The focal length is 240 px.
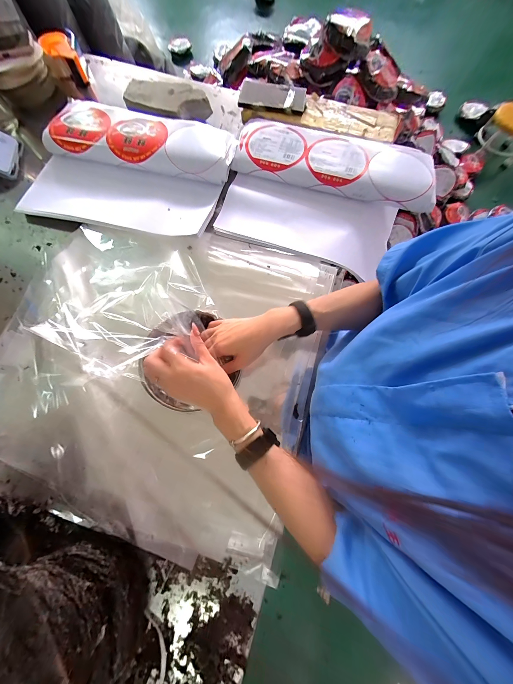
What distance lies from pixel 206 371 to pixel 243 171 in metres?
0.560

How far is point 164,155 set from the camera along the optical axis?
576mm

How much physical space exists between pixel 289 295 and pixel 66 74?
952 millimetres

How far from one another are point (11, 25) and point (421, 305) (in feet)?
4.343

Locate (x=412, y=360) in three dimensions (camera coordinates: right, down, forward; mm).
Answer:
(155, 18, 239)

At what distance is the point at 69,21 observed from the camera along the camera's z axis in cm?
99.5

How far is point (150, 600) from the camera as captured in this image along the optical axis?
1.245ft

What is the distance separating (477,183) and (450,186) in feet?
1.419

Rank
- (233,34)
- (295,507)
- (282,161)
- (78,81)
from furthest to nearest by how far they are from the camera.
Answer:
1. (233,34)
2. (78,81)
3. (282,161)
4. (295,507)

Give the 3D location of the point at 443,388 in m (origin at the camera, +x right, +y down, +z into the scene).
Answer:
(0.152, 0.038, 0.195)

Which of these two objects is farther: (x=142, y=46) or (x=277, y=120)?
(x=142, y=46)

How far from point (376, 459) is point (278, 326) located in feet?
0.741

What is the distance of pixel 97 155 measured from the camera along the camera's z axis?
1.976 feet

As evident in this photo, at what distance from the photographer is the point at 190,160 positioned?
1.959ft

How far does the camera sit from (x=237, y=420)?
1.104 ft

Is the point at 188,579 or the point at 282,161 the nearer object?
the point at 188,579

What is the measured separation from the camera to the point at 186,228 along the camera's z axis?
21.36 inches

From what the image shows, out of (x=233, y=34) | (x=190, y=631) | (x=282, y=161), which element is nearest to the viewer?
(x=190, y=631)

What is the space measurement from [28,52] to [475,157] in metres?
2.113

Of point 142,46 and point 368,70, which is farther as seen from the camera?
point 142,46

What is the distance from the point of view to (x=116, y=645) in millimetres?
322

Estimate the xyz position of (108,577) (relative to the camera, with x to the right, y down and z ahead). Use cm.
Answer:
(-21.3, 33.8, 34.5)

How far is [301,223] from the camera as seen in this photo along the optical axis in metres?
0.598
